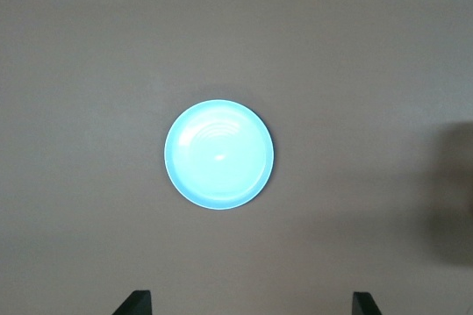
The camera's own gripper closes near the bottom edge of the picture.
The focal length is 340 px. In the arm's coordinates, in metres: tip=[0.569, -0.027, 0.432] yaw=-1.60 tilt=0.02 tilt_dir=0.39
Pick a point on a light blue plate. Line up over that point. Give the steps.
Light blue plate: at (218, 144)
Going straight down, the gripper lands at: (269, 201)
Gap right in the picture ≈ -0.085 m
Gap up in the picture ≈ 0.101 m
Picture right, in the arm's axes = (cos(yaw), sin(yaw)) = (cos(-1.60), sin(-1.60)) = (-0.029, -1.000)
Picture up, in the arm's axes = (-sin(yaw), cos(yaw)) = (1.000, -0.029)
Move = gap right · picture right + gap up · picture up = -0.085 · (-0.029, -1.000) + 0.101 · (1.000, -0.029) = (0.103, 0.082) m
New position = tip + move = (0.569, -0.027) + (0.103, 0.082) = (0.672, 0.055) m
Distance to move = √(0.103² + 0.082²) = 0.132 m
Lined up to begin with (within 0.02 m)? 0.132 ≥ 0.02, so no
